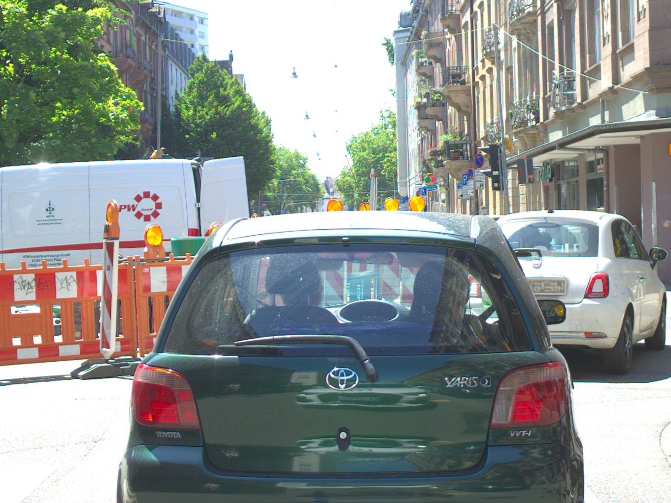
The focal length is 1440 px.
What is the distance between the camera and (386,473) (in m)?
4.55

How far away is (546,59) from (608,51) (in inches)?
395

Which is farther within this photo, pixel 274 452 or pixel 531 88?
pixel 531 88

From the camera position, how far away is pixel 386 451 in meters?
4.57

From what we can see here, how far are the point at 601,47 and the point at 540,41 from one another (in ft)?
36.8

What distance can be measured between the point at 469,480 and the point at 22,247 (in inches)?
843

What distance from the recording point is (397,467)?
4.57 m

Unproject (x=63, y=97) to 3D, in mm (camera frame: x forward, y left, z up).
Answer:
(34813, 6592, 3692)

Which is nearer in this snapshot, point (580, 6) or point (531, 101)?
point (580, 6)

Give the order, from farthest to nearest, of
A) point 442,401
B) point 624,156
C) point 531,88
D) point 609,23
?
point 531,88, point 609,23, point 624,156, point 442,401

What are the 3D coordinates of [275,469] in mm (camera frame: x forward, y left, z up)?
(4580, 192, -689)

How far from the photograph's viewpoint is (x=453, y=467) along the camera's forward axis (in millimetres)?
4558

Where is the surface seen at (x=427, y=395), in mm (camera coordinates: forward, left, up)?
(4595, -294, -459)

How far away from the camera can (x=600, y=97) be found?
3681cm

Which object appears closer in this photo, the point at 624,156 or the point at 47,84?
the point at 624,156

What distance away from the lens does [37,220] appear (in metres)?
25.2

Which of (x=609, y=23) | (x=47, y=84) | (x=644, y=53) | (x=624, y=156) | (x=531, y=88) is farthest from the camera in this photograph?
(x=531, y=88)

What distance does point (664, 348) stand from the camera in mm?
14970

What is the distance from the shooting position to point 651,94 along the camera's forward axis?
30.4m

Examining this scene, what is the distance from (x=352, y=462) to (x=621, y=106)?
99.5 ft

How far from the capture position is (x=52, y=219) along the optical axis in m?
25.1

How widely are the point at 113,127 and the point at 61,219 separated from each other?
47.1 feet

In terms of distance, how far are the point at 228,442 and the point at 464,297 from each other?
0.91 m
